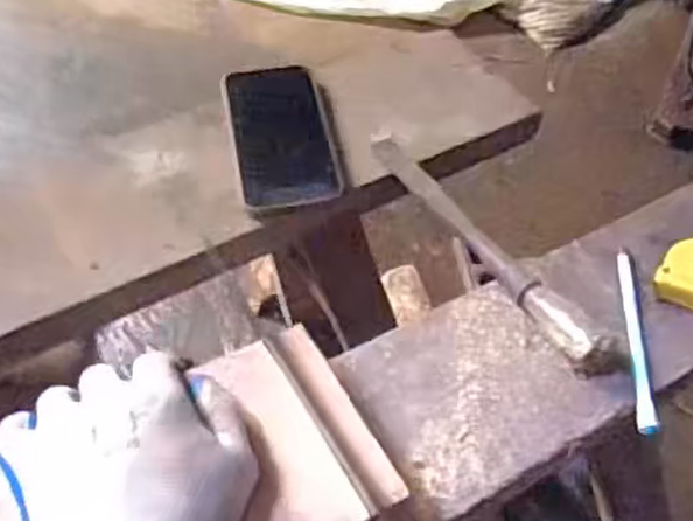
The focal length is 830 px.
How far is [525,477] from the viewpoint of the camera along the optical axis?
0.470m

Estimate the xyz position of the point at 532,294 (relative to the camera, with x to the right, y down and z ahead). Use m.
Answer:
(0.122, 0.023, 0.533)

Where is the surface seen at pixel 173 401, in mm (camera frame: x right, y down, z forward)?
(-86, 71, 430)

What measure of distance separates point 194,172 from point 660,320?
0.363 m

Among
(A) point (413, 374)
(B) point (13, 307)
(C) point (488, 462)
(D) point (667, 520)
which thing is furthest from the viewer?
(D) point (667, 520)

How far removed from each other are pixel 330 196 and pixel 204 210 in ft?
0.301

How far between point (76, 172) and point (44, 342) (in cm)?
13.5

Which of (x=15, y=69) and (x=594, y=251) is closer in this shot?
(x=594, y=251)

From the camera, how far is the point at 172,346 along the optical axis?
1.159m

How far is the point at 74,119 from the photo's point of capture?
1.506 meters

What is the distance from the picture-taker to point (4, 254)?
595mm

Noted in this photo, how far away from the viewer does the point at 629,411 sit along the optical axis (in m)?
0.489

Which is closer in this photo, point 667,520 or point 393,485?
point 393,485

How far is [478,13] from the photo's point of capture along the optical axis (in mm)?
1562

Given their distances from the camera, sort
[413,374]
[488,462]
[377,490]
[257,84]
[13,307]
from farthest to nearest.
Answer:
[257,84]
[13,307]
[413,374]
[488,462]
[377,490]

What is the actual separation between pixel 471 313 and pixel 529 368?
6.1 centimetres

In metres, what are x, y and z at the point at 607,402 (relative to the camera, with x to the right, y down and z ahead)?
(0.159, 0.087, 0.493)

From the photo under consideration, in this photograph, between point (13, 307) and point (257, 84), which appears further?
point (257, 84)

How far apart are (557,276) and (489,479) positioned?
17.2 cm

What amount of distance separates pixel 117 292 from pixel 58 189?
0.305 ft

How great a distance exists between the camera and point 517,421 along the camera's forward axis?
1.611ft

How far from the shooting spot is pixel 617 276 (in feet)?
1.840

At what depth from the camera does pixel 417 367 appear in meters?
0.525
